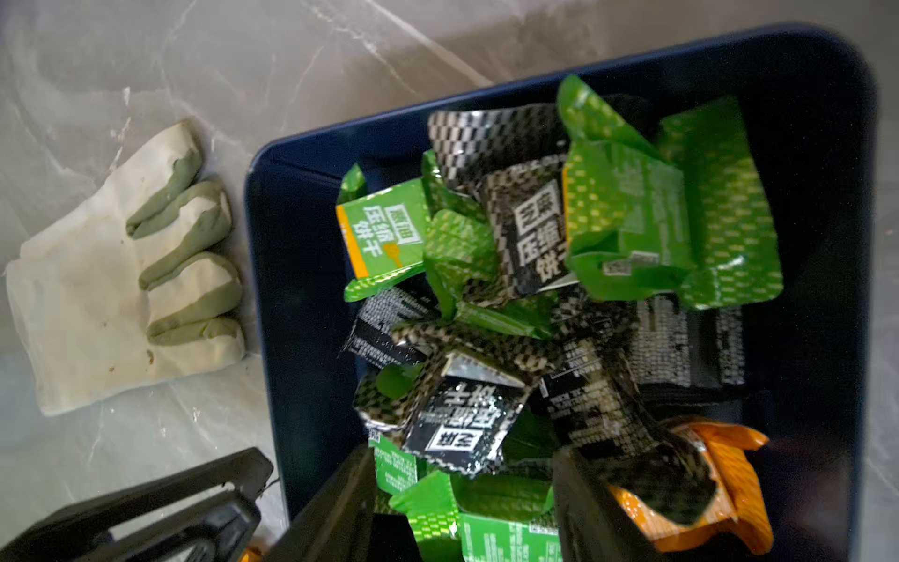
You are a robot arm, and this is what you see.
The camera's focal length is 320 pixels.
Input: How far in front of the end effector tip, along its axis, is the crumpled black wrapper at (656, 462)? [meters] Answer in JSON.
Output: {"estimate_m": 0.007}
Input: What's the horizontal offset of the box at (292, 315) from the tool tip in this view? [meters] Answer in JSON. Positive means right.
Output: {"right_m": -0.074}
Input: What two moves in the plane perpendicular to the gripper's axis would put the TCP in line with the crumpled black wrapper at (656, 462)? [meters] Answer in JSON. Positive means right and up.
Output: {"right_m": 0.067, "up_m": -0.010}
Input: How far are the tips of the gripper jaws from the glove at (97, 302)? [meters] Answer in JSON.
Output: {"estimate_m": 0.313}
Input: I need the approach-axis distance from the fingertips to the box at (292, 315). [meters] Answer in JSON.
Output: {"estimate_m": 0.058}
